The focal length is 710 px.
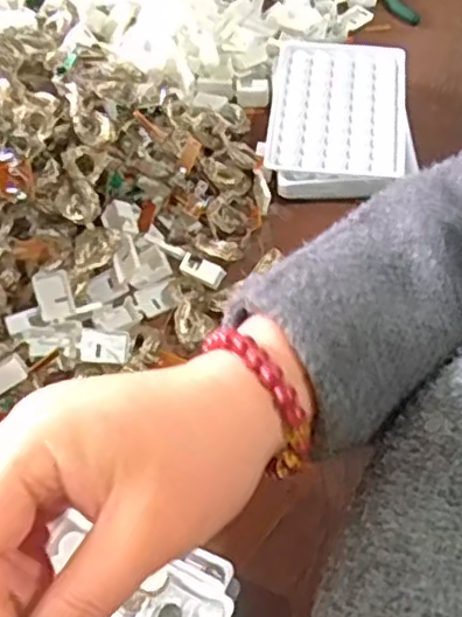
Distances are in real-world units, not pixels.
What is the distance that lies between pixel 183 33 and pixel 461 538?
0.439 metres

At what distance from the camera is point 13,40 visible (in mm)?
511

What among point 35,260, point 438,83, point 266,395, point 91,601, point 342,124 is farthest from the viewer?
point 438,83

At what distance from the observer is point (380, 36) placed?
59.2 cm

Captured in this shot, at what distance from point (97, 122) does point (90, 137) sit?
0.016 metres

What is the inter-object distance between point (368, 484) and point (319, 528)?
4.51 inches

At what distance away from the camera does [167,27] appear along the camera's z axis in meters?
0.554

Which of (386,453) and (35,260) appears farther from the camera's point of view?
(35,260)

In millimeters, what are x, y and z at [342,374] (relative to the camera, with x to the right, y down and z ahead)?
(39, 23, 248)

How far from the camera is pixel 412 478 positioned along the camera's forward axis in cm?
25.7

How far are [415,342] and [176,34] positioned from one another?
0.382 metres

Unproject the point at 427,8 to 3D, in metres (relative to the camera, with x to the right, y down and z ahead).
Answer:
(0.173, -0.264, 0.607)

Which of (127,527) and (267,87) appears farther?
(267,87)

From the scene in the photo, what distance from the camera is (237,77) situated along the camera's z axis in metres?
0.549

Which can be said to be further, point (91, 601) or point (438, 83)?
point (438, 83)

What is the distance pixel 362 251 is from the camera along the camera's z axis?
0.916 ft

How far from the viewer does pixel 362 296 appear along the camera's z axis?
0.260 m

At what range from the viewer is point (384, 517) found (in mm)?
256

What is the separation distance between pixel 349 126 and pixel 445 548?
33.9 centimetres

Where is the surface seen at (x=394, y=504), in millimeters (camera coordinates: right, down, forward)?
(60, 71, 257)

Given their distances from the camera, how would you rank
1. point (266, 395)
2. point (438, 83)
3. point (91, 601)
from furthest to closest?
point (438, 83) > point (266, 395) > point (91, 601)

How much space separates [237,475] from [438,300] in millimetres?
102

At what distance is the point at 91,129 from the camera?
0.474 metres
